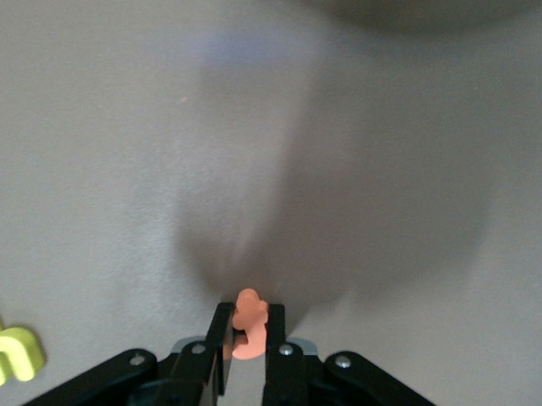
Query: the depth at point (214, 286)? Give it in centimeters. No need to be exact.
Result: 16
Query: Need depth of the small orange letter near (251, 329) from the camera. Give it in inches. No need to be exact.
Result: 6
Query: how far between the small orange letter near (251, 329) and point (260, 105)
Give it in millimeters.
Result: 97
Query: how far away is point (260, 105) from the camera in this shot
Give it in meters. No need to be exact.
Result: 0.14
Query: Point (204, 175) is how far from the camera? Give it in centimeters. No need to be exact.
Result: 15
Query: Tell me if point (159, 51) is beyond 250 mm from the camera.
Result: No
